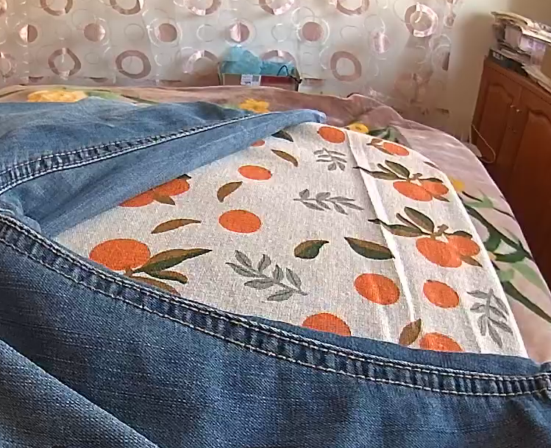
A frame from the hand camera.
Estimate the distance from the camera to the point at column 276, row 382. (Unit: cm) Just the number.

13.7

What's the spatial distance between the point at column 54, row 152 and the point at column 126, row 123 (cm)? Just the number.

6.6

I want the one farther from the camera, the point at column 24, row 197 or the point at column 493, row 119.

point at column 493, row 119

What depth would a depth sensor at the camera report for the point at column 54, row 152 (cm)? Just the number.

23.7

Tell me whether the point at column 126, row 123 is closer to the camera than the point at column 235, row 306. Reply YES or NO.

NO.

How far does the camera sit from the point at column 28, row 146 (cm)? Just the number.

23.5

In the actual world, the point at column 24, row 197 is how far from the point at column 493, row 119 (cm)? Just the number.

194.2

